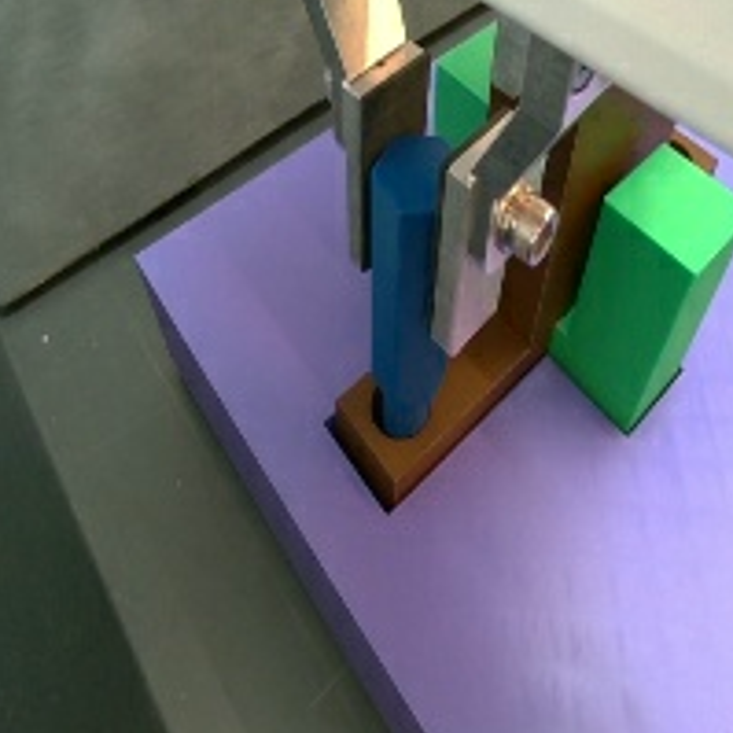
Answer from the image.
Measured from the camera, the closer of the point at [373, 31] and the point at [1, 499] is the point at [373, 31].
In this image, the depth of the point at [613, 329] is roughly 17.5 cm.
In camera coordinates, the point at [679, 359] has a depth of 18.8 cm.
